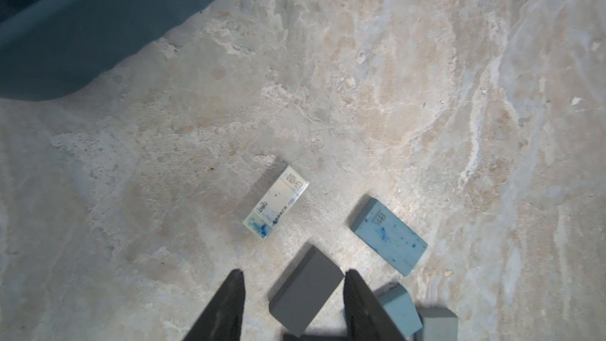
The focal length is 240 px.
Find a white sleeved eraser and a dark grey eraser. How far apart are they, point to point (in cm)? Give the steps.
White sleeved eraser: at (275, 202), depth ≈ 14.0 cm
Dark grey eraser: at (306, 290), depth ≈ 14.4 cm
Difference across the image ≈ 5.4 cm
Depth difference = 14.4 − 14.0 = 0.4 cm
Straight-line distance = √(difference across the image² + depth difference²) = √(5.4² + 0.4²) = 5.4 cm
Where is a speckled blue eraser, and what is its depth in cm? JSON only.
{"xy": [389, 235], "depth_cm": 15.0}
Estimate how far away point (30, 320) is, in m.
0.136
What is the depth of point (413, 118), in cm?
16.3
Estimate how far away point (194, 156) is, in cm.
14.7
